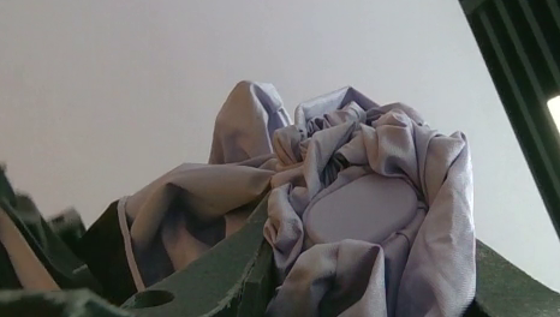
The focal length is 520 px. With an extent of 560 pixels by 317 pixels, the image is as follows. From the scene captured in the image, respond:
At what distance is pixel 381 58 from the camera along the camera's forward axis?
865mm

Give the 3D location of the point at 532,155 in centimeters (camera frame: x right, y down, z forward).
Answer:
(126.9, -1.2, 245.3)

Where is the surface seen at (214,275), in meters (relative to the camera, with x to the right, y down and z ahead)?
(-0.010, 0.018, 0.086)

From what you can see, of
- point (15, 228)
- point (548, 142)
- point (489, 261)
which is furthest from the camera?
point (548, 142)

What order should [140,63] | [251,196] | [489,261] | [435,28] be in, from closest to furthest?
[489,261] → [251,196] → [140,63] → [435,28]

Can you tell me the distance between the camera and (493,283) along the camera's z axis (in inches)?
3.03

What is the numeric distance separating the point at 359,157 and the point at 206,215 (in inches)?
2.01

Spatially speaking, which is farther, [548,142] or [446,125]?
[548,142]

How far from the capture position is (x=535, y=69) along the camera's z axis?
2.274m

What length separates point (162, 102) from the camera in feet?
2.641

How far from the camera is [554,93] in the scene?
2.204 m

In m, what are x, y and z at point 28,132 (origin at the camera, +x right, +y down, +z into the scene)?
(-0.342, -0.037, 0.772)

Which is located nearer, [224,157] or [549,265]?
[224,157]

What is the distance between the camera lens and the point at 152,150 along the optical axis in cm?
79.1

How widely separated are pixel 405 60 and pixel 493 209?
0.966ft

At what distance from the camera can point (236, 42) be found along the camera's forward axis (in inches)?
32.93

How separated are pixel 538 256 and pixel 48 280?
825 mm

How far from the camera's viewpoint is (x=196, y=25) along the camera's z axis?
32.81 inches

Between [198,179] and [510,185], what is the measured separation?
32.31 inches

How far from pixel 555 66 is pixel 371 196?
7.812 feet

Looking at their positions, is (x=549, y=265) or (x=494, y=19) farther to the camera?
(x=494, y=19)

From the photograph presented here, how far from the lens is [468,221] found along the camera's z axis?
90 millimetres

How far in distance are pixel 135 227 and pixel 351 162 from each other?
0.218 feet
